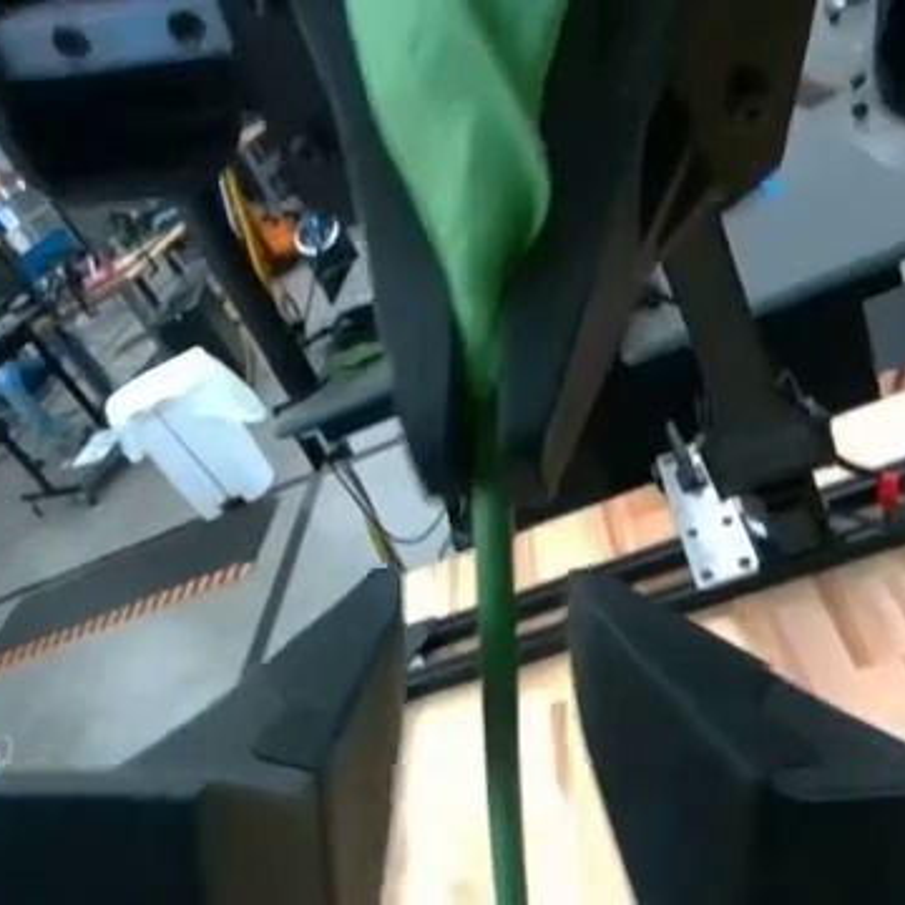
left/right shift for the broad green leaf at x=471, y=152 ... 5 mm to the left
